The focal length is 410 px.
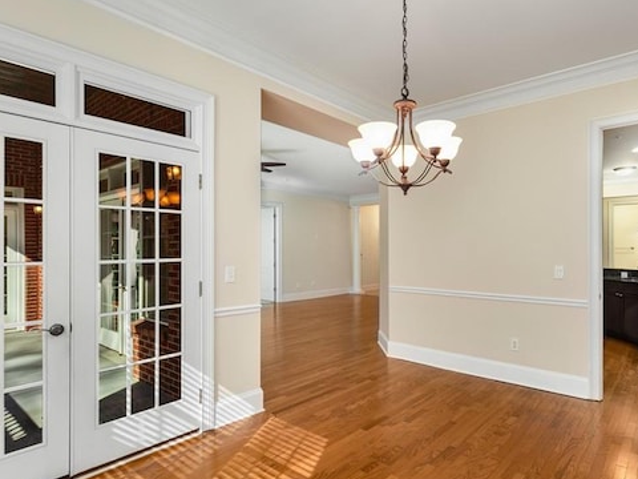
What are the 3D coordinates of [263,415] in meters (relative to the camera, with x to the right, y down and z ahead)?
(-0.43, 1.41, 3.30)

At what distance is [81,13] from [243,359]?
8.24ft

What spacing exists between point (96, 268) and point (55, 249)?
0.23m

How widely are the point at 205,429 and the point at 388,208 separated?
124 inches

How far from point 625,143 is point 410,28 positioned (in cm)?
400

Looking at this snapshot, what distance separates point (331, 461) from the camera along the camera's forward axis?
100 inches

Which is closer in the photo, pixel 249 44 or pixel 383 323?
pixel 249 44

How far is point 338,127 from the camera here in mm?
4303

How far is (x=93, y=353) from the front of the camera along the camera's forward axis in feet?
8.43

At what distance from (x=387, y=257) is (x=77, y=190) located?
341 cm

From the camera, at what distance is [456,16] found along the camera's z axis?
107 inches

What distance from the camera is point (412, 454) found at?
8.46 feet

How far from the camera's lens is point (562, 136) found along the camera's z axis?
3.58 m

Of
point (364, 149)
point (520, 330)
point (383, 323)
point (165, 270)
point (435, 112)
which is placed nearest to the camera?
point (364, 149)

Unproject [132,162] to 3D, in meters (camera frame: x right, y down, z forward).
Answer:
(-1.18, -0.49, 2.77)

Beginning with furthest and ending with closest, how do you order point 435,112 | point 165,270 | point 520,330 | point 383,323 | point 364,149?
point 383,323
point 435,112
point 520,330
point 165,270
point 364,149

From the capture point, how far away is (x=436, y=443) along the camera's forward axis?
8.87 feet

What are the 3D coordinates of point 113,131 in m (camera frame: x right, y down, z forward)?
(-1.25, -0.66, 2.67)

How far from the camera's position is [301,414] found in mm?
3292

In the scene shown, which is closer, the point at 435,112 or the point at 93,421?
the point at 93,421

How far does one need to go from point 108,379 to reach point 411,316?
10.3ft

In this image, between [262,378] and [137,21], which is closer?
[137,21]

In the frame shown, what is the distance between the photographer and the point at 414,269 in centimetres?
470
